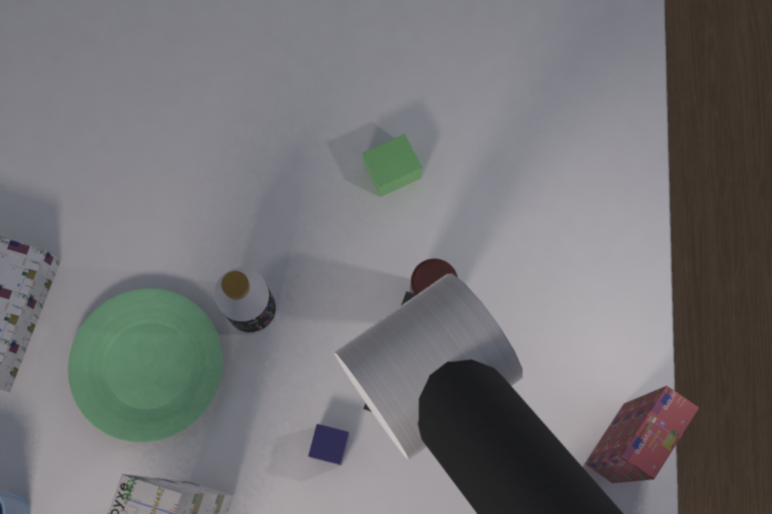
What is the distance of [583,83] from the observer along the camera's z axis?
1.293 m

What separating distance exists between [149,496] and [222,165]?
0.517 meters

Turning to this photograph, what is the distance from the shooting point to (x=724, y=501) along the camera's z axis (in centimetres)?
204.5

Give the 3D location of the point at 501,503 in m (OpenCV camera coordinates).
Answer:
(0.082, 0.176, 0.701)

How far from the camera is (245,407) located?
1.189 meters

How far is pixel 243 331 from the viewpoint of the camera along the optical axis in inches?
47.01

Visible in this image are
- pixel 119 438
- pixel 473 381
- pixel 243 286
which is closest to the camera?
pixel 473 381

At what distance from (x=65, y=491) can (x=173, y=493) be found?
36.3 centimetres

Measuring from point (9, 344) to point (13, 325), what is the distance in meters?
0.023

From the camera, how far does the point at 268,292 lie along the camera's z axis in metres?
1.132

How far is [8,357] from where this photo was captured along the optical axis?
3.801 feet

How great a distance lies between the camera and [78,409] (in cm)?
118.8

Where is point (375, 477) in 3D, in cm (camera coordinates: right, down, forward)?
(-1.3, 26.2, 116.9)

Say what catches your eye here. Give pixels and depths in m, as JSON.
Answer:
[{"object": "box", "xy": [642, 436], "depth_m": 0.996}, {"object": "cube", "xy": [329, 444], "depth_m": 1.140}]

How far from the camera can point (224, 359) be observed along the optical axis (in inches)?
47.36

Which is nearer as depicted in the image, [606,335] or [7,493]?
[7,493]

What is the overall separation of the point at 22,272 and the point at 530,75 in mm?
685
